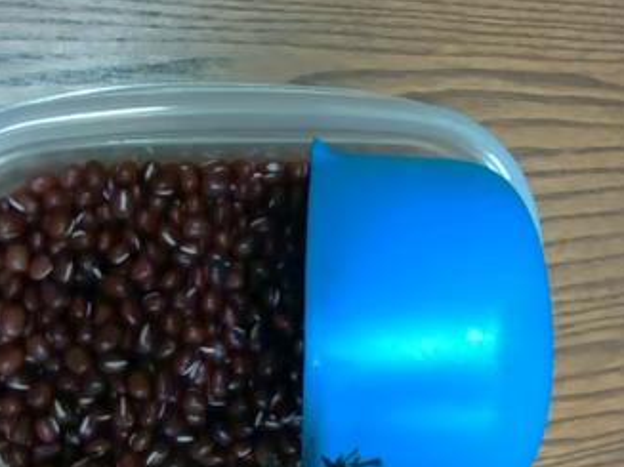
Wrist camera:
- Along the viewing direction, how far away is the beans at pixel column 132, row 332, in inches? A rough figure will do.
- 6 in
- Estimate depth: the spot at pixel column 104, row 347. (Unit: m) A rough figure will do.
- 0.15 m
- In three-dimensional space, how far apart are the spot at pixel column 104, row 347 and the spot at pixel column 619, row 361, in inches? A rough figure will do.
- 9 in
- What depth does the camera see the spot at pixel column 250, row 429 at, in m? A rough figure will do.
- 0.16 m
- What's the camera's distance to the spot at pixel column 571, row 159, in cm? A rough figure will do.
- 26 cm
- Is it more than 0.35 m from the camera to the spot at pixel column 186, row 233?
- no
